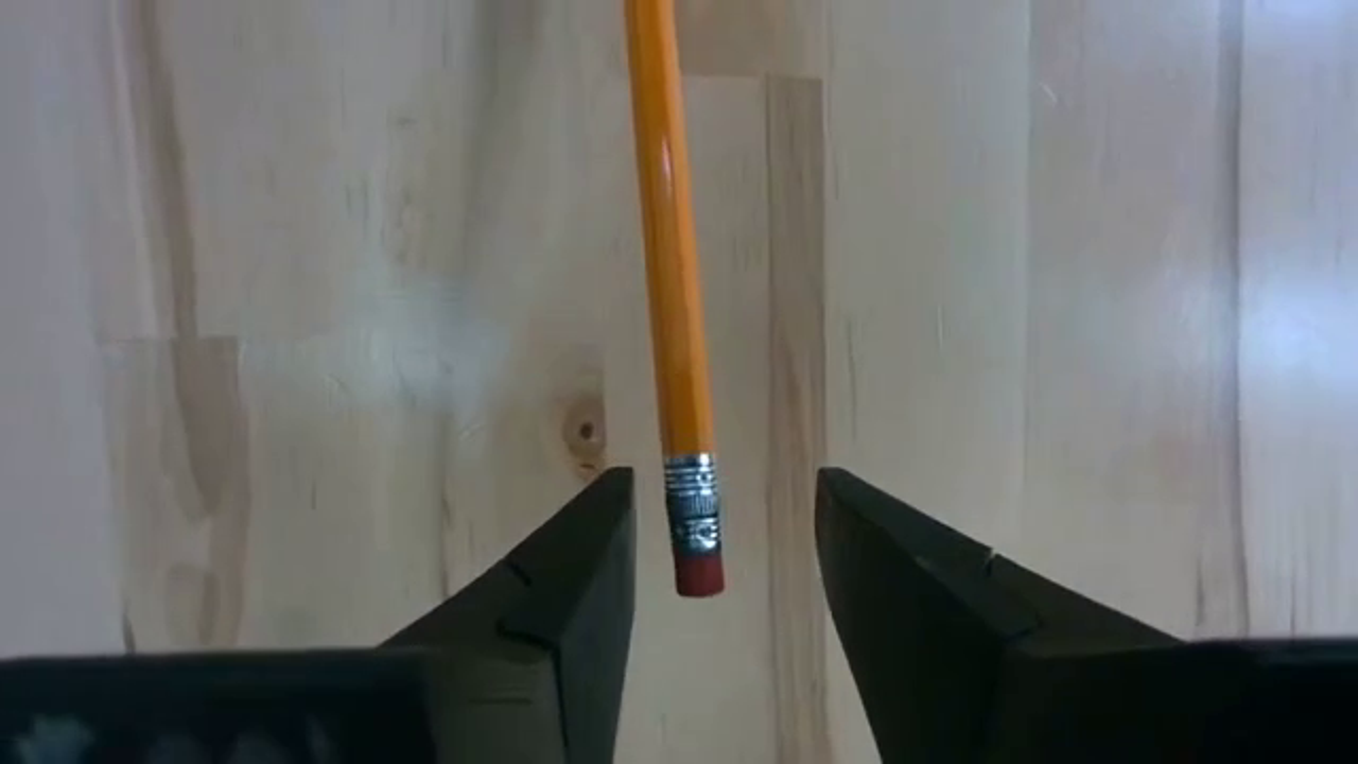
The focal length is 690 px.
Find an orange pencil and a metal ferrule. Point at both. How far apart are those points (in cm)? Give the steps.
Orange pencil: pixel (652, 49), depth ≈ 9.2 cm
Metal ferrule: pixel (690, 470), depth ≈ 8.9 cm
Difference in the image plane ≈ 5.6 cm
Depth difference = 9.2 - 8.9 = 0.3 cm
Total distance = √(difference in the image plane² + depth difference²) = √(5.6² + 0.3²) = 5.6 cm
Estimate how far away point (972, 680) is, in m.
0.06
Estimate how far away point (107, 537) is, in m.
0.12
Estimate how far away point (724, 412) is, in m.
0.14
